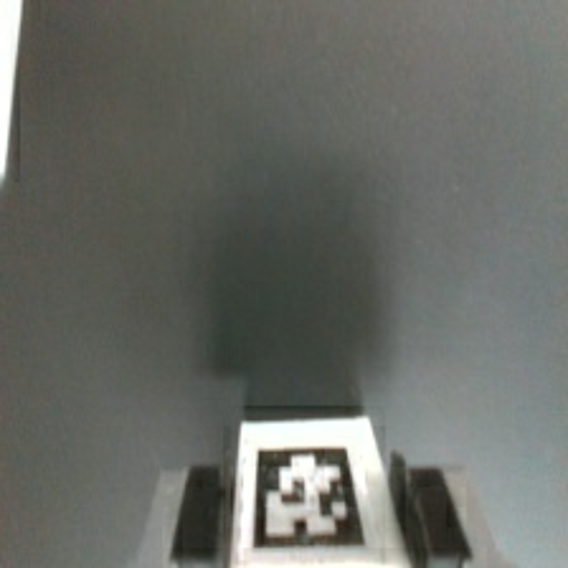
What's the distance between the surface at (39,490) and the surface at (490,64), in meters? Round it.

0.12 m

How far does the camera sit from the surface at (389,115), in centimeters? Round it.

9 cm

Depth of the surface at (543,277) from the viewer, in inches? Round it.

4 in

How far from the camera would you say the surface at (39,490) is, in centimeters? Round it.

10 cm

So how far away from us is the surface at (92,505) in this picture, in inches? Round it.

4 in

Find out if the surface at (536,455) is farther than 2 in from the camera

yes

